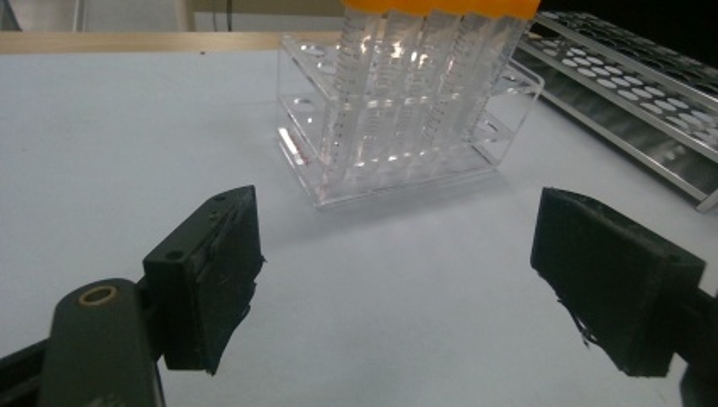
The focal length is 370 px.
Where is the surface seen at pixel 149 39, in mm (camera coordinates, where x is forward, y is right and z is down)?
(393, -225, -176)

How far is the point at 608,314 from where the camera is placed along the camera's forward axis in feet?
0.24

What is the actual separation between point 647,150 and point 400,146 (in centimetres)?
24.6

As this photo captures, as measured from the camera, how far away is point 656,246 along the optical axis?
6.6 centimetres

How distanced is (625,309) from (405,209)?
0.17m

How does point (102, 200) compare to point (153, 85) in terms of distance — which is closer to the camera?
point (102, 200)

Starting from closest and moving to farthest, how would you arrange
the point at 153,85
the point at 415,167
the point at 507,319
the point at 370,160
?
the point at 507,319 → the point at 370,160 → the point at 415,167 → the point at 153,85

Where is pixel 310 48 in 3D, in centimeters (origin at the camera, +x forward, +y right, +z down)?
(22.0, -2.9, -9.3)

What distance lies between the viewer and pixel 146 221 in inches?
7.62

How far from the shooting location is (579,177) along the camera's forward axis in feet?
0.99

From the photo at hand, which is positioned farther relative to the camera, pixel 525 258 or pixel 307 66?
pixel 525 258

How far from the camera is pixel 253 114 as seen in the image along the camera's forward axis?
0.28 m

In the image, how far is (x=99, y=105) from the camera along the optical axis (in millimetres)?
257

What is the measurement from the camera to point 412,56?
18.8 centimetres

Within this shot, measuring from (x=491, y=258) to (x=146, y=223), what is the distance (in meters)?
0.19

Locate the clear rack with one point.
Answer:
(407, 109)

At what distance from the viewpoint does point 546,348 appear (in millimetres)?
180

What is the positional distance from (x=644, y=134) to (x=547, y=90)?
104mm
